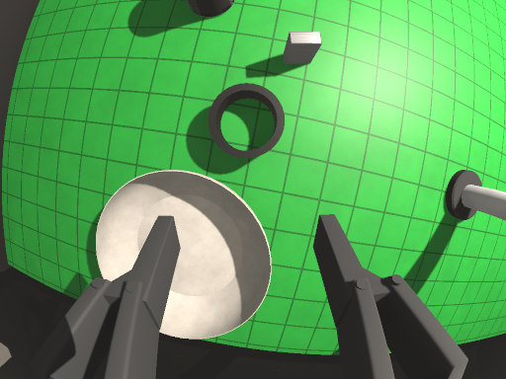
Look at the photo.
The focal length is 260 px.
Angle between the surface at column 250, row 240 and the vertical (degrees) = 51°
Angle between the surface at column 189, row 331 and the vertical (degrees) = 9°
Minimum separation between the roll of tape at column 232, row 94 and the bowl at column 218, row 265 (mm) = 35 mm
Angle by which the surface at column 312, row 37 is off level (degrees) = 1°
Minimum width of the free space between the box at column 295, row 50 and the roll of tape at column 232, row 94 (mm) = 58 mm
